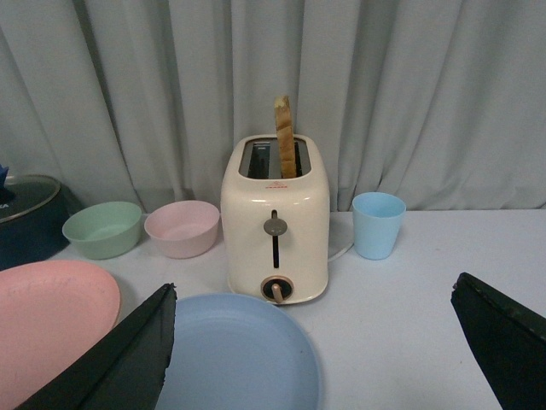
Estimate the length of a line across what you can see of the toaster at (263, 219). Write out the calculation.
Actual size: about 12.1 cm
Edge pixels: (222, 219), (328, 219)
Size in pixels = 328 - 222 = 106 px
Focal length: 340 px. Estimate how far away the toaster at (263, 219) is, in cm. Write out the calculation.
Depth = focal length * actual size / size in pixels = 340 * 12.1 / 106 = 38.8 cm
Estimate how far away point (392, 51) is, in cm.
45.0
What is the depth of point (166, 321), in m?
0.094
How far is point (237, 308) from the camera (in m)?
0.417
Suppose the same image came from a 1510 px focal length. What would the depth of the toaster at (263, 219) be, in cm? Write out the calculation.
Depth = focal length * actual size / size in pixels = 1510 * 12.1 / 106 = 172.4 cm
